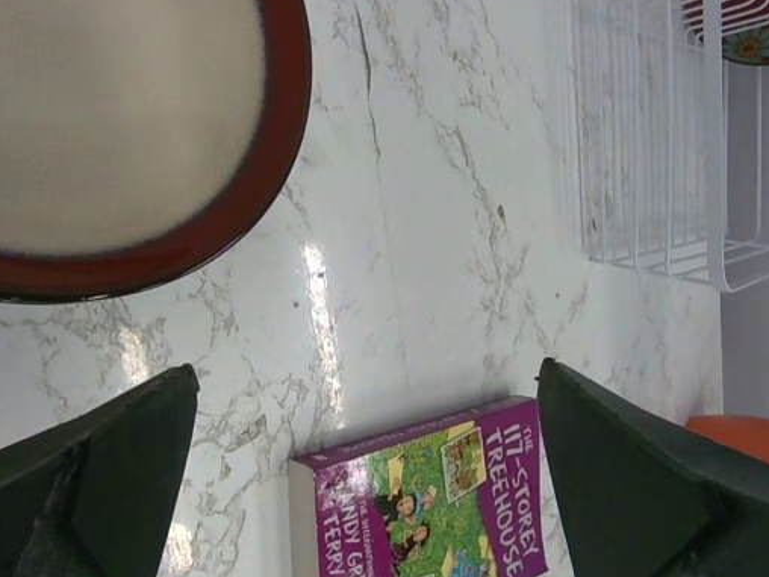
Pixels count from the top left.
Relative to the glossy plate at (94, 96), is steering to the right a move toward or away from it?
A) away from
B) toward
Answer:
A)
To slide the glossy plate at (94, 96) to the nearest side edge of the photo, which way should it move, left or right?
A) right
B) left
Answer:
B)
